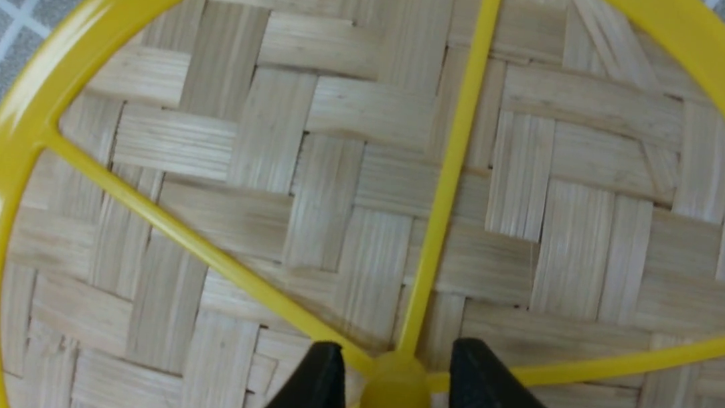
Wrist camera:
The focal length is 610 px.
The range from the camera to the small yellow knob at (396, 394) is 0.118 m.
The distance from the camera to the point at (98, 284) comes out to 0.140 m.
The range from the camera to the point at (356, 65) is 0.137 m.
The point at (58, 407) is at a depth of 0.143 m.
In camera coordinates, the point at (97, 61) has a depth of 0.143 m.
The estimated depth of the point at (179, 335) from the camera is 0.137 m.
